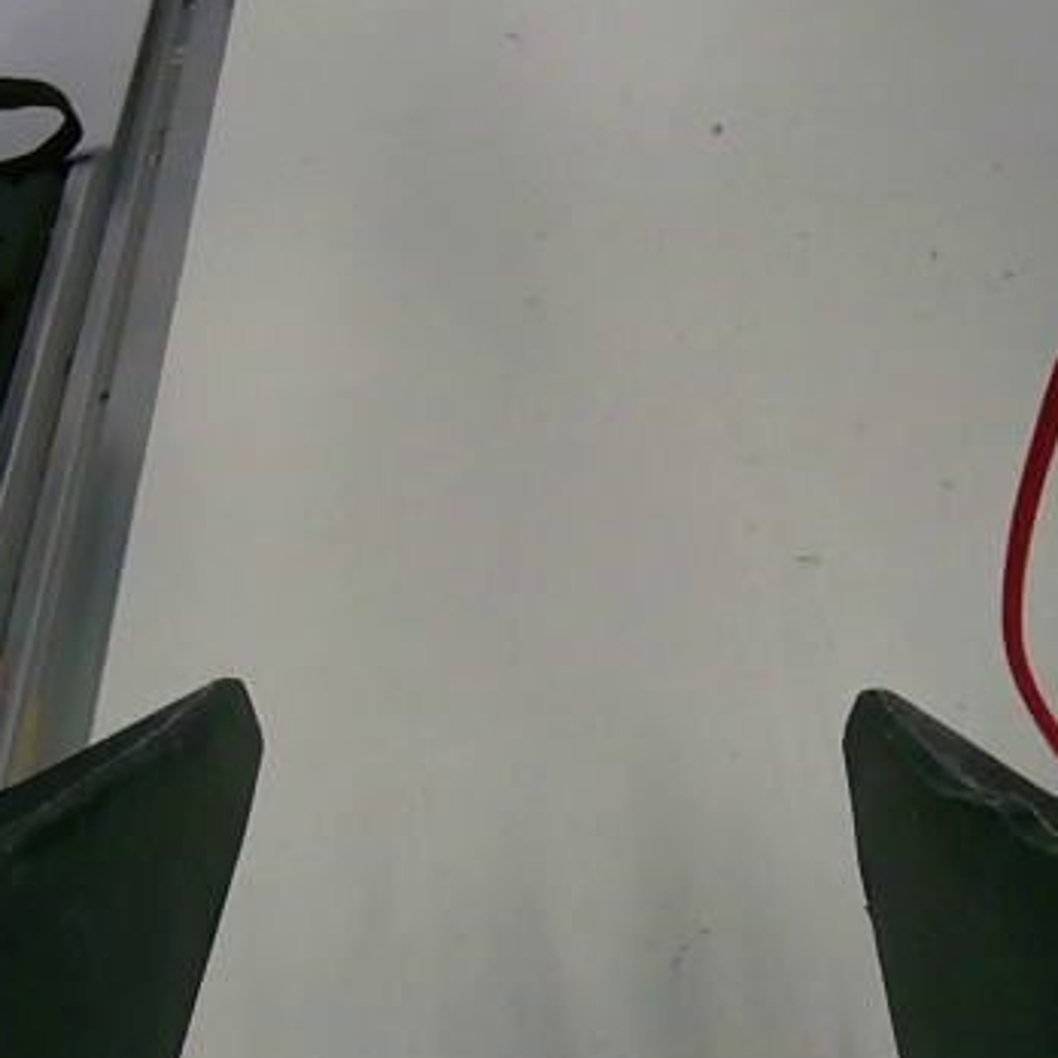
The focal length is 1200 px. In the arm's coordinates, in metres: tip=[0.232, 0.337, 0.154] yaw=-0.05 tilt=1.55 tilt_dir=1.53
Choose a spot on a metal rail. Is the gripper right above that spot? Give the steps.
Metal rail: at (80, 448)
Going straight down, the gripper lands at: (660, 1049)
Gap right in the image: about -0.200 m
Gap up in the image: about 0.215 m
Image right, in the arm's axes = (cos(yaw), sin(yaw)) = (cos(-0.05), sin(-0.05)) = (0.999, -0.050)
Image up, in the arm's axes = (-sin(yaw), cos(yaw)) = (0.050, 0.999)
Move = gap right * image right + gap up * image up = -0.200 * (0.999, -0.050) + 0.215 * (0.050, 0.999) = (-0.189, 0.225) m
Goal = tip + move = (0.232, 0.337) + (-0.189, 0.225) = (0.043, 0.562) m
Distance to move = sqrt((-0.189)^2 + 0.225^2) = 0.294 m
Lined up (within 0.02 m)? 0.294 >= 0.02, so no
